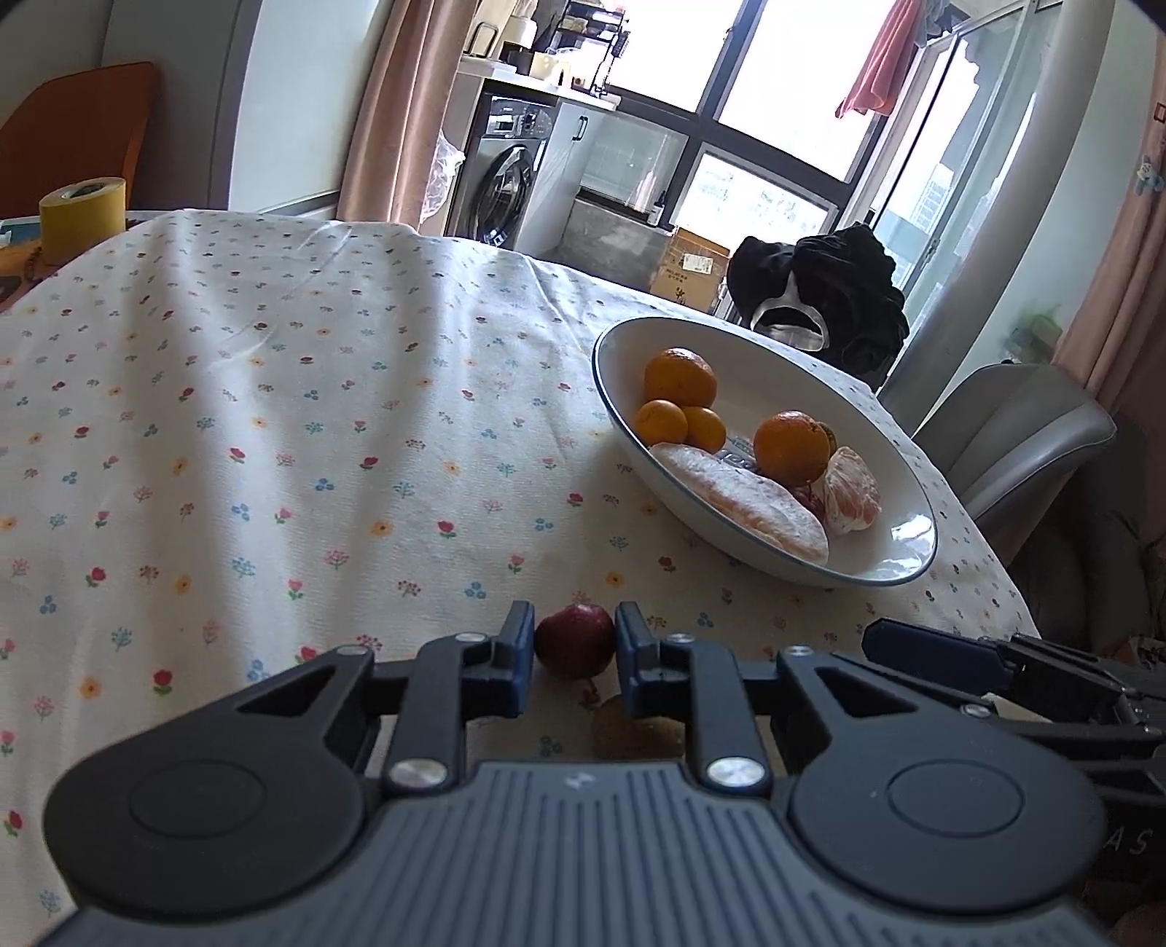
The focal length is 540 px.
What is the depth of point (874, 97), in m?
1.349
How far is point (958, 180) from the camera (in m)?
1.063
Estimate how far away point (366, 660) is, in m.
0.087
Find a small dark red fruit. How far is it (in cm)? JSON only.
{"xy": [573, 639], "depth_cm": 13.3}
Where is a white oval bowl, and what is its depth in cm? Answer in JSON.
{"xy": [758, 379], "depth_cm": 33.6}
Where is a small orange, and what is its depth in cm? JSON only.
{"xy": [678, 376], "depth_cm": 27.4}
